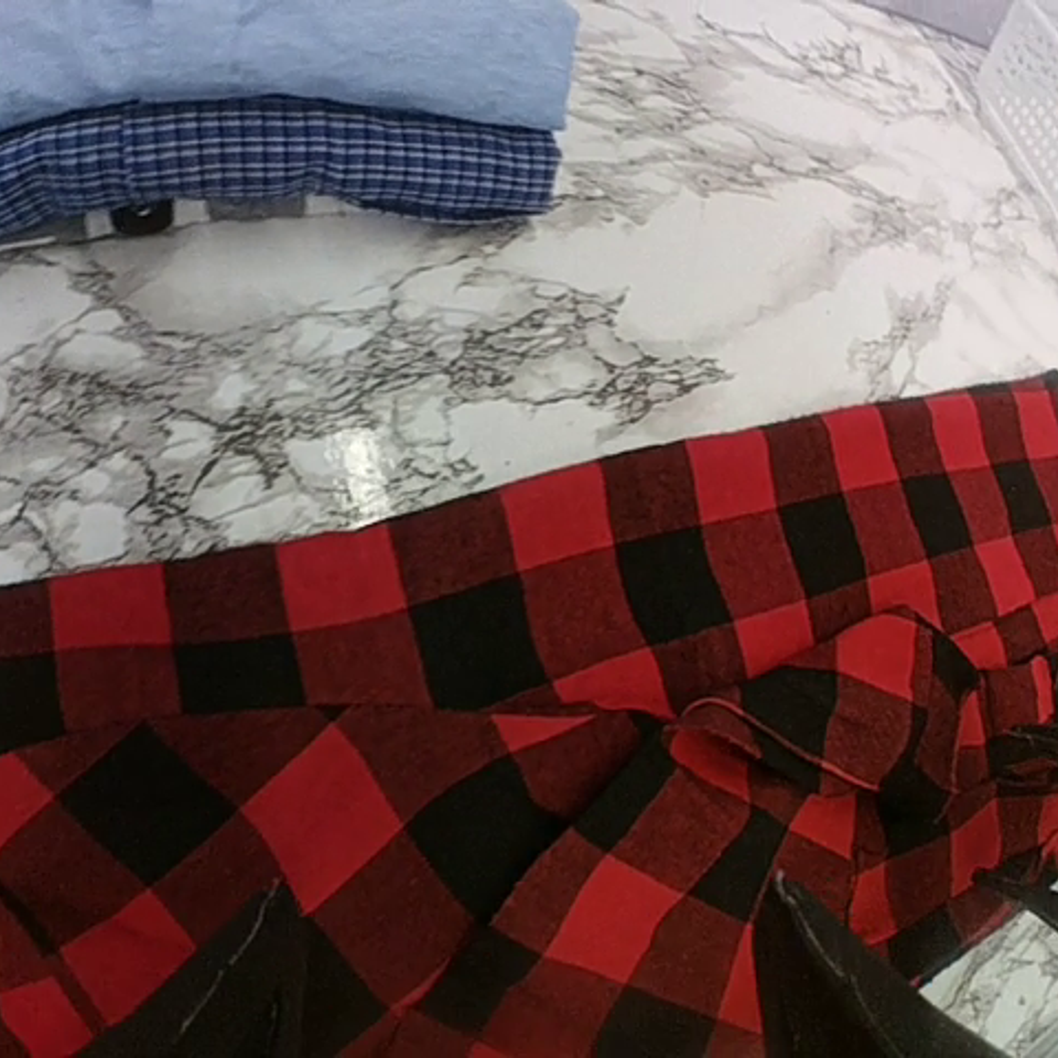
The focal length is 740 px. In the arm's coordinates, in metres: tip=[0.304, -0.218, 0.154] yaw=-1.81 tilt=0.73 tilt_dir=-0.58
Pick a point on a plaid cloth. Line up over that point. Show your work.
Plaid cloth: at (521, 728)
Going straight down, the gripper lands at: (414, 824)
Gap right in the image ≈ 0.031 m
Gap up in the image ≈ 0.028 m
Image right, in the arm's axes = (cos(yaw), sin(yaw)) = (cos(-1.81), sin(-1.81)) = (-0.237, -0.972)
Image up, in the arm's axes = (-sin(yaw), cos(yaw)) = (0.972, -0.237)
Move = gap right · image right + gap up · image up = 0.031 · (-0.237, -0.972) + 0.028 · (0.972, -0.237) = (0.020, -0.037) m
Goal = tip + move = (0.304, -0.218) + (0.020, -0.037) = (0.324, -0.255) m
Length of the move = √(0.020² + (-0.037)²) = 0.042 m
Lined up before the move (within 0.02 m)? 0.042 ≥ 0.02, so no
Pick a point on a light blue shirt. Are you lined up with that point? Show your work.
Light blue shirt: at (40, 76)
Going straight down, the gripper lands at: (414, 824)
Gap right in the image ≈ -0.138 m
Gap up in the image ≈ 0.212 m
Image right, in the arm's axes = (cos(yaw), sin(yaw)) = (cos(-1.81), sin(-1.81)) = (-0.237, -0.972)
Image up, in the arm's axes = (-sin(yaw), cos(yaw)) = (0.972, -0.237)
Move = gap right · image right + gap up · image up = -0.138 · (-0.237, -0.972) + 0.212 · (0.972, -0.237) = (0.239, 0.084) m
Goal = tip + move = (0.304, -0.218) + (0.239, 0.084) = (0.543, -0.134) m
Length of the move = √(0.239² + 0.084²) = 0.253 m
Lined up (within 0.02 m)? 0.253 ≥ 0.02, so no
